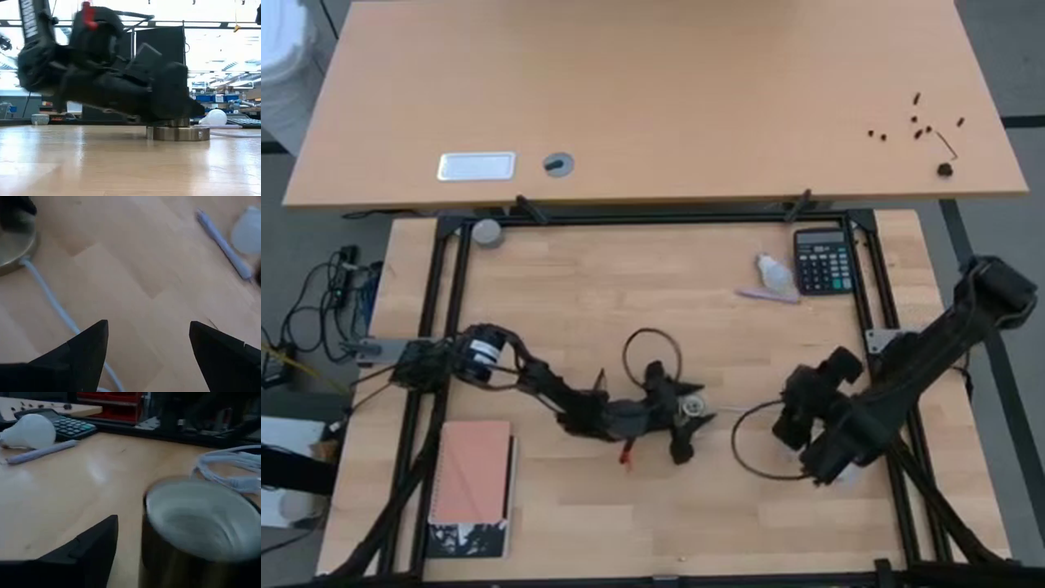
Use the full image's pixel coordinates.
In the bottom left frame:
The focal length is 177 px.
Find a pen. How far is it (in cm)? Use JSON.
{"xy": [38, 452], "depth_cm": 29.7}
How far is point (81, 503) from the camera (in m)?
0.192
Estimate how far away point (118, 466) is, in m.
0.287
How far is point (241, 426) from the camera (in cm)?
36.4
